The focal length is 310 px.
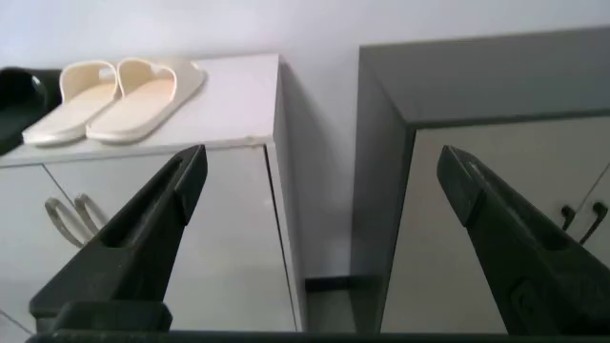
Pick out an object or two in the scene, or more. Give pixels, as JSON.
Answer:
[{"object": "cream slippers", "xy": [119, 96]}]

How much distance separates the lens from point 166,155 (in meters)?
0.422
